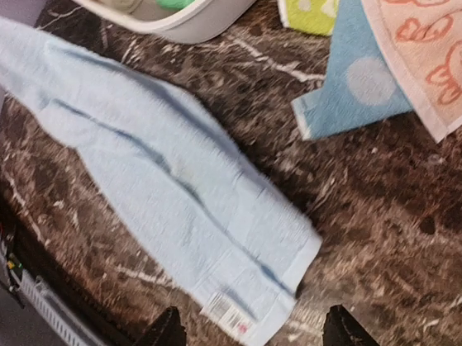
Input: Still short of the white barcode label seen at x=221, y=309 after the jaws advance 76 mm straight ahead?
Output: yes
Input: Horizontal and vertical move so the jaws point at the green towel seen at x=307, y=1? No need to be exact.
Output: 50 mm right and 139 mm up
Input: What's the along-axis gap between the gripper tips and the pale blue towel seen at x=208, y=217? No need to be exact.
Output: 151 mm
Input: Can you confirm the jaws are lined up with the pale blue towel seen at x=208, y=217 to within 30 mm?
Output: no
